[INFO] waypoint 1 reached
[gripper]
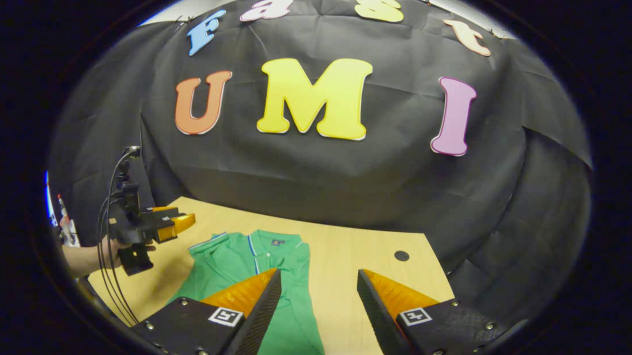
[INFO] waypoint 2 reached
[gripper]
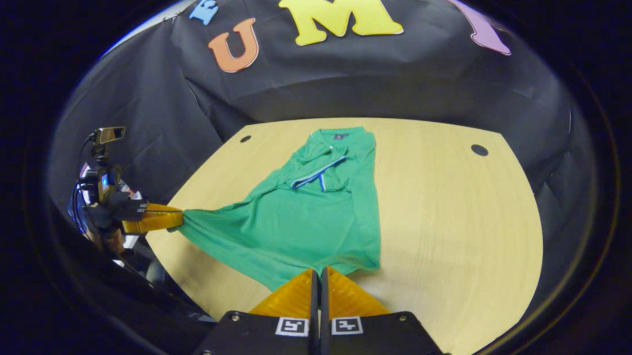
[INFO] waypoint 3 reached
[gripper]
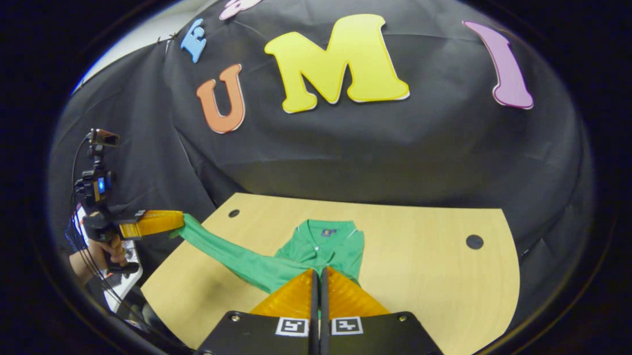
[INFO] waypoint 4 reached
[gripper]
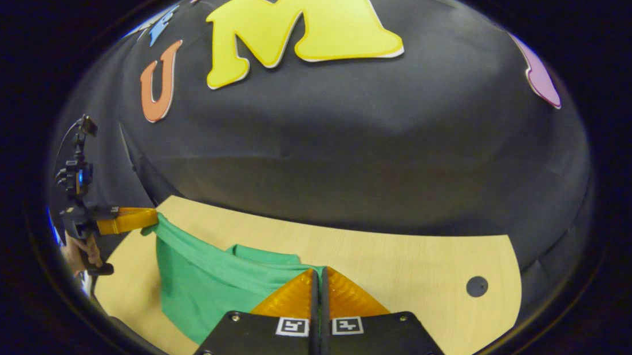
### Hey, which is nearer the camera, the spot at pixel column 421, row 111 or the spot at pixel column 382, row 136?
the spot at pixel column 421, row 111

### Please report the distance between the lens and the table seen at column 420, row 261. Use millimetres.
around 251 mm

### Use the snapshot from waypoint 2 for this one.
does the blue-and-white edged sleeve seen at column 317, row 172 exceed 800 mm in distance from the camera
no

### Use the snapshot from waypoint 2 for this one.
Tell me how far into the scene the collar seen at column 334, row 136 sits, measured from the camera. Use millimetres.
around 531 mm

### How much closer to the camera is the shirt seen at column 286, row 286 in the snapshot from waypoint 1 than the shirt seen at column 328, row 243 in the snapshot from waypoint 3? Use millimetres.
77 mm

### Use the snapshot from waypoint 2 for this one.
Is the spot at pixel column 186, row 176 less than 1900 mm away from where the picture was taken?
yes

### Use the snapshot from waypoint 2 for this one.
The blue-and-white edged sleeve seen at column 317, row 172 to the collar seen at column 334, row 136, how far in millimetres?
around 187 mm

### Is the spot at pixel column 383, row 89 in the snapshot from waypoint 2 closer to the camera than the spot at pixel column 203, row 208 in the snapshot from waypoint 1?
yes

